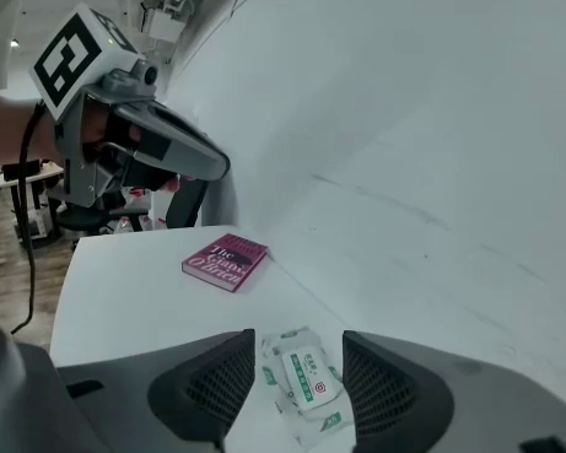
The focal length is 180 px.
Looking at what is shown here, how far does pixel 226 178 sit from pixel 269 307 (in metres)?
0.69

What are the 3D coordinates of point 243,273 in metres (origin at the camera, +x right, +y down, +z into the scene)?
(-0.107, 0.124, 0.485)

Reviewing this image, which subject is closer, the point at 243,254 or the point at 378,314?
the point at 378,314

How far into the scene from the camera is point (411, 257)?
0.989ft

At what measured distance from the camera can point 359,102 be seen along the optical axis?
14.64 inches

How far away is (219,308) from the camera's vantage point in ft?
1.29

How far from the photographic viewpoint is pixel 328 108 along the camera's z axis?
1.436 feet

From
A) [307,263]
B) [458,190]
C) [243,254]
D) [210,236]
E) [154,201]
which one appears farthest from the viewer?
[154,201]

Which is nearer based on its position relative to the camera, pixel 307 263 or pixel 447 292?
pixel 447 292

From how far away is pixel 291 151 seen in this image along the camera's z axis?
0.55 m

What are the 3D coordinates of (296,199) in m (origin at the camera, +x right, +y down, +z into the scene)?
(0.039, -0.079, 0.536)

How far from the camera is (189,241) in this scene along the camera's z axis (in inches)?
25.02

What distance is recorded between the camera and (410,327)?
0.29m

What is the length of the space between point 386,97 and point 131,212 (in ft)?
4.66

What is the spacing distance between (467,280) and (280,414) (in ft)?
1.24

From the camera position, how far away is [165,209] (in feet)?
4.42

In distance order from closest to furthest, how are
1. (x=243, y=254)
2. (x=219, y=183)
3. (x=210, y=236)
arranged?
(x=243, y=254) < (x=210, y=236) < (x=219, y=183)

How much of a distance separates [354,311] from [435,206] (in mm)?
292

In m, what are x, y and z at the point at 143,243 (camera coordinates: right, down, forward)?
(-0.485, 0.050, 0.564)

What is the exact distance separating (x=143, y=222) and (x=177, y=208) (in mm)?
706

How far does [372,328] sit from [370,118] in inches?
18.73

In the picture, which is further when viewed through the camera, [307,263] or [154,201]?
[154,201]

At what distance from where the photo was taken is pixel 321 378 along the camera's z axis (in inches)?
9.16
